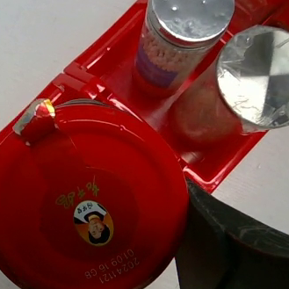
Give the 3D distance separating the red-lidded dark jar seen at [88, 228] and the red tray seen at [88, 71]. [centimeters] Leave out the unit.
25.1

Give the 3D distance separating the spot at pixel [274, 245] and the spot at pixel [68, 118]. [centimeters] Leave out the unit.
6.3

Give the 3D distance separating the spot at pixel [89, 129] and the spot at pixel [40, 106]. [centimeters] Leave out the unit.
1.6

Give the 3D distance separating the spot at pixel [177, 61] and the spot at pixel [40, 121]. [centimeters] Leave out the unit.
19.0

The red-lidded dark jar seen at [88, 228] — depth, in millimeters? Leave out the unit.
105

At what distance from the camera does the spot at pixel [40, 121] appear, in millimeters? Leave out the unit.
97

